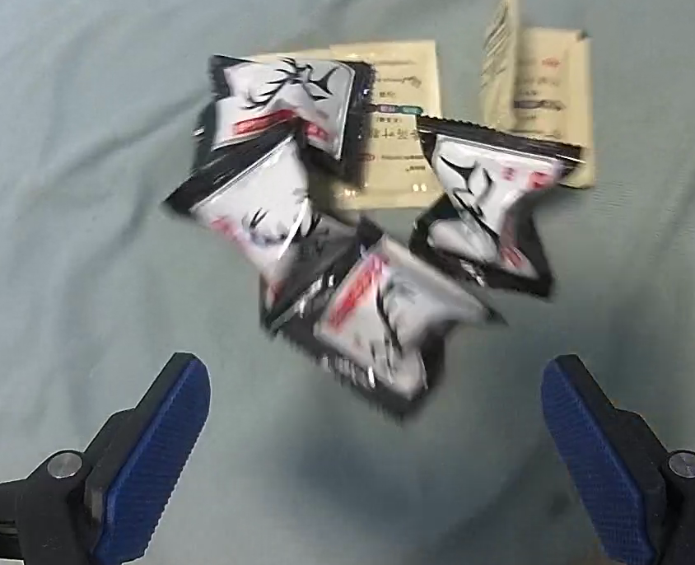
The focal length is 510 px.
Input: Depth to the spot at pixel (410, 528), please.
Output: 16.5 cm
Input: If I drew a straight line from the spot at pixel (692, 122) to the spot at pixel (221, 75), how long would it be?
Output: 20.2 cm
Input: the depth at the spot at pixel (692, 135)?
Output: 17.4 cm
